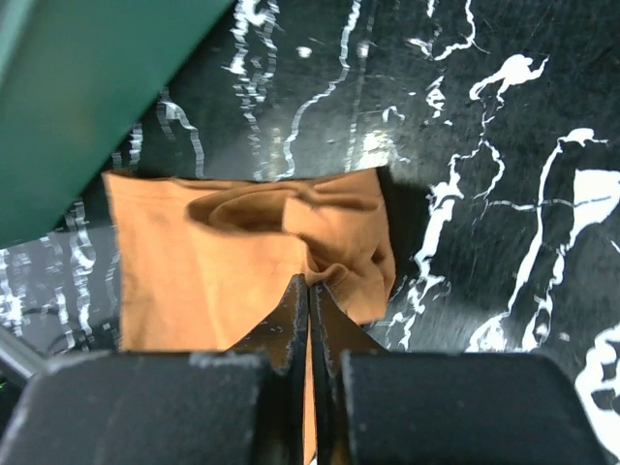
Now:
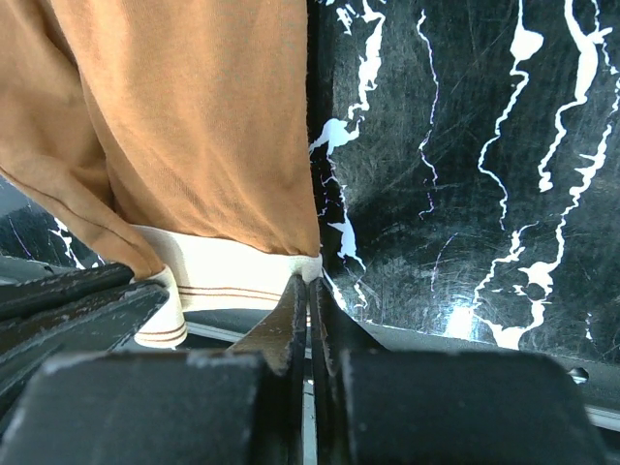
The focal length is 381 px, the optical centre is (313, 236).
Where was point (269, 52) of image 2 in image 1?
out of view
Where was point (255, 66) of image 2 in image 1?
out of view
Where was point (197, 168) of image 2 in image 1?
out of view
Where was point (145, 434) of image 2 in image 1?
on the gripper
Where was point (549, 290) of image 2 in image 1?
out of view
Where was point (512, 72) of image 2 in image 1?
out of view
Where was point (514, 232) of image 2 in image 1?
out of view
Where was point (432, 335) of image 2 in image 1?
out of view
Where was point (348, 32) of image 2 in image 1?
out of view
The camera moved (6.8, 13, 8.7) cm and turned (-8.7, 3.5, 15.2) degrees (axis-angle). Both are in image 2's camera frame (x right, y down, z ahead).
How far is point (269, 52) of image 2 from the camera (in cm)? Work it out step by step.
Same point in image 1: out of view, so can't triangulate
Depth ≈ 10.8 cm
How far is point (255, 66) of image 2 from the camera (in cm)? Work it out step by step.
Same point in image 1: out of view, so can't triangulate
Depth ≈ 10.9 cm
